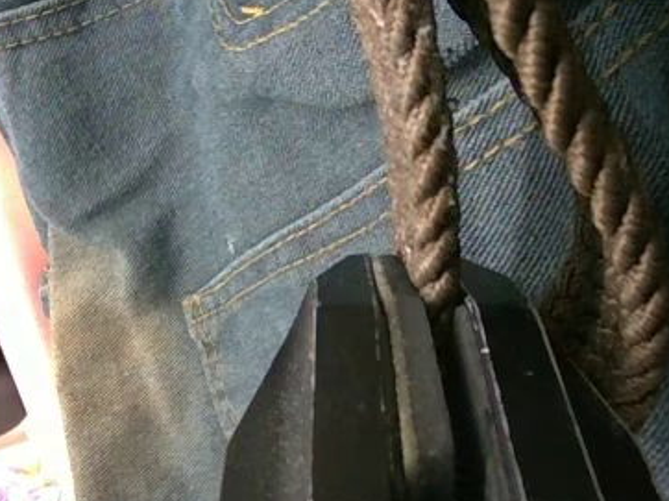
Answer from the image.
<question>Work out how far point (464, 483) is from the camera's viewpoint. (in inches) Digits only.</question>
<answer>2.7</answer>
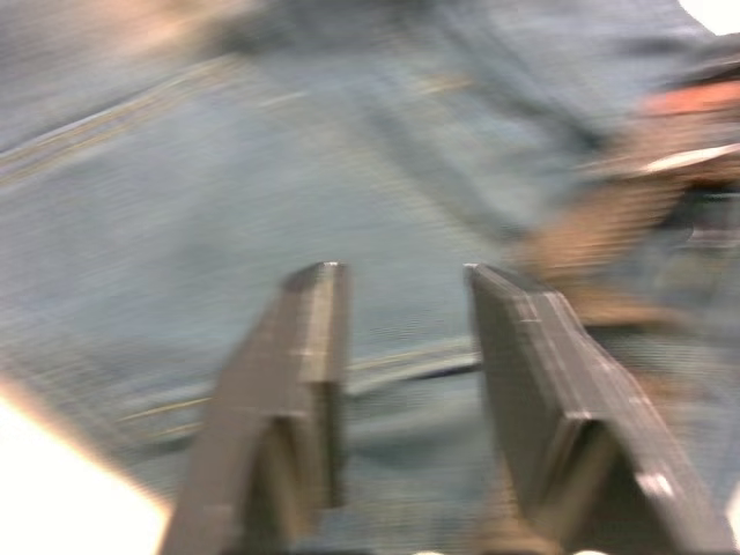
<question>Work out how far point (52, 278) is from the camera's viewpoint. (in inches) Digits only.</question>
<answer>6.2</answer>
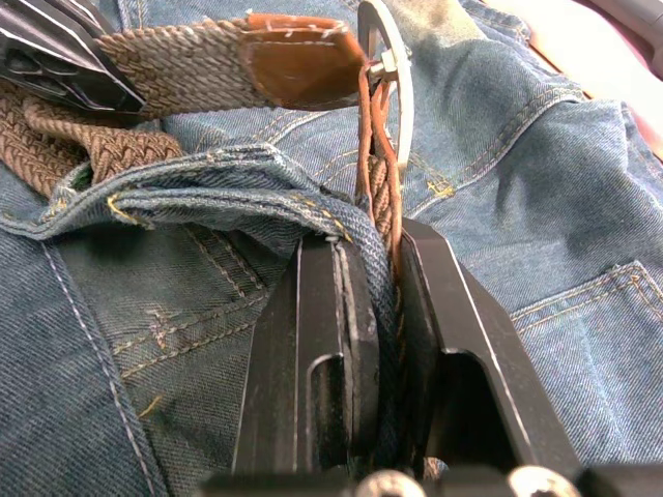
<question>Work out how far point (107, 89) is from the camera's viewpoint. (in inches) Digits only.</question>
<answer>5.3</answer>
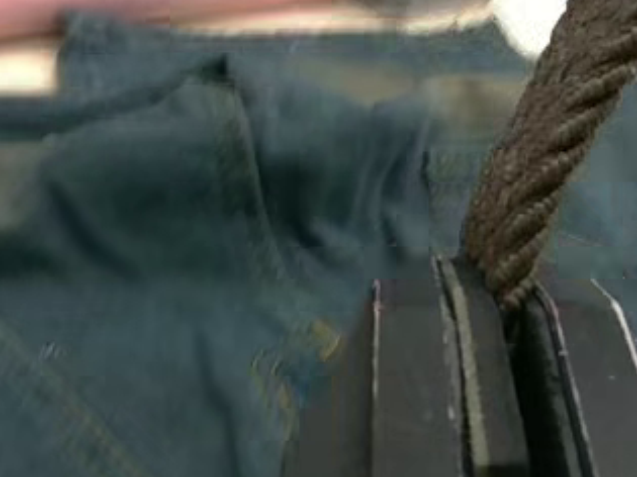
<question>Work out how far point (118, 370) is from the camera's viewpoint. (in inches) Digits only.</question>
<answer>10.0</answer>
